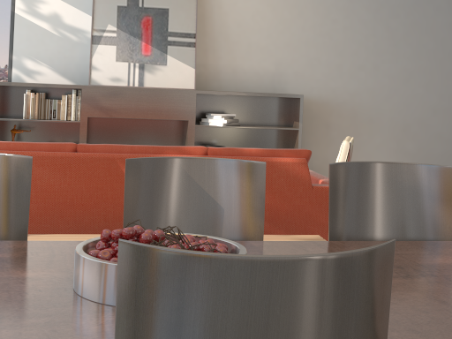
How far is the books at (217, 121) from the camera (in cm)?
905.6
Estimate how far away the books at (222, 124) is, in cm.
905.6
